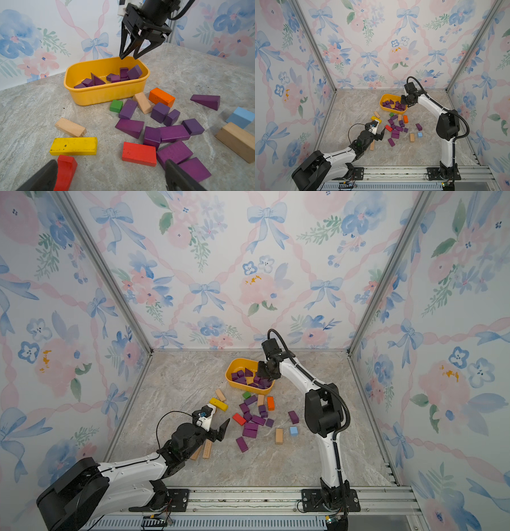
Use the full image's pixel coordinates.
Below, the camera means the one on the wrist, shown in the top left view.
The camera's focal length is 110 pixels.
The red arch block located at x=65, y=171 lies ahead of the gripper tips, along the gripper axis, by fifty-five millimetres.
The storage bin located at x=106, y=94 lies ahead of the gripper tips, along the gripper axis, by two hundred twelve millimetres.
Compared with the jaws, the storage bin located at x=106, y=94 is off to the left.
On the wrist cam picture, the red arch block located at x=65, y=171 is away from where the fingers aim, vertically, by ninety-seven millimetres down.
